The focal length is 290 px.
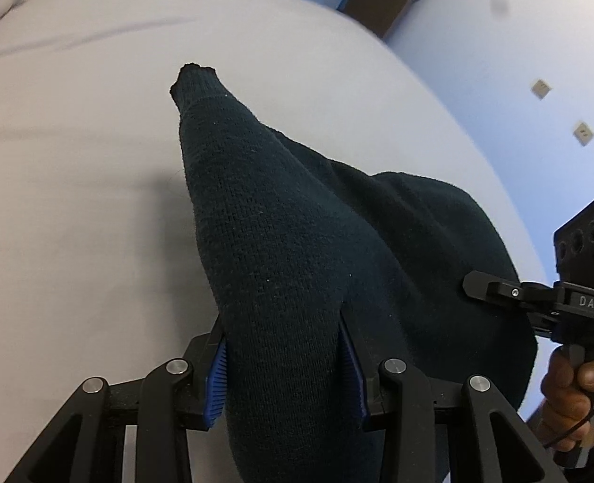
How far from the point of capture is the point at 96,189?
0.180 meters

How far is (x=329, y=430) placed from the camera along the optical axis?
8.7 cm

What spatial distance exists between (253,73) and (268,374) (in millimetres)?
407

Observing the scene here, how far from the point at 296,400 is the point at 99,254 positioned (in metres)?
0.151

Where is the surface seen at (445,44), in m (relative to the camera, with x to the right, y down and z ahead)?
(1.012, -1.325, 1.490)

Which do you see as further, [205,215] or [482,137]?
[482,137]

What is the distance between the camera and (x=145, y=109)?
24.5cm

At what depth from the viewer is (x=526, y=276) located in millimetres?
429

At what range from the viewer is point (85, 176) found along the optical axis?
0.592ft

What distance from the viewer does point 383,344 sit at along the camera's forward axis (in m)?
0.091

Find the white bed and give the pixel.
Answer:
(34, 213)

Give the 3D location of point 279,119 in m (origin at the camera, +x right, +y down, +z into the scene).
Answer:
(-0.020, -0.143, 0.327)

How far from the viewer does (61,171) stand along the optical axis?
17.1 centimetres

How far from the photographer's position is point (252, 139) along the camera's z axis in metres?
0.124

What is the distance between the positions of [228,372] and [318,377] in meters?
0.031

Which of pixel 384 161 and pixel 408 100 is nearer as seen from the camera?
pixel 384 161

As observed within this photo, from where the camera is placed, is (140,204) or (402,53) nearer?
(140,204)

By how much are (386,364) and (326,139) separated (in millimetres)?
314

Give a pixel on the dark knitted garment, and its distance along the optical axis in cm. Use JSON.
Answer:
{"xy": [274, 232], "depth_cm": 10.6}
